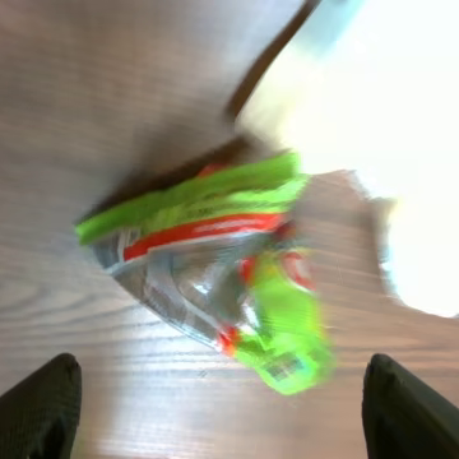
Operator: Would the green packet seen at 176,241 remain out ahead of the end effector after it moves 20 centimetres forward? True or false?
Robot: false
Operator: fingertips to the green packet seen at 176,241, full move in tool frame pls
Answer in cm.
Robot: 1.9 centimetres to the left, then 2.4 centimetres down, then 11.3 centimetres forward
